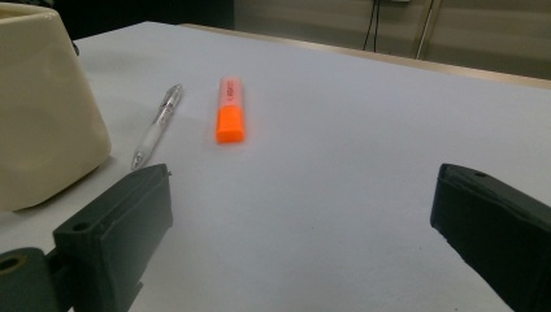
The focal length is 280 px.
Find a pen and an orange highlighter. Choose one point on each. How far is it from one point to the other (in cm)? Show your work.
Pen: at (174, 92), depth ≈ 30.3 cm
Orange highlighter: at (230, 124), depth ≈ 24.3 cm
Gap in the image plane ≈ 8.1 cm
Depth gap = 30.3 − 24.3 = 6.0 cm
Distance = √(gap in the image plane² + depth gap²) = √(8.1² + 6.0²) = 10.1 cm
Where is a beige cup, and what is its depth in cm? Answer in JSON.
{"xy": [53, 138], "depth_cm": 17.1}
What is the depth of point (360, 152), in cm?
23.0
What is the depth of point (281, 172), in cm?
21.2
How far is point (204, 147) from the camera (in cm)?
23.8
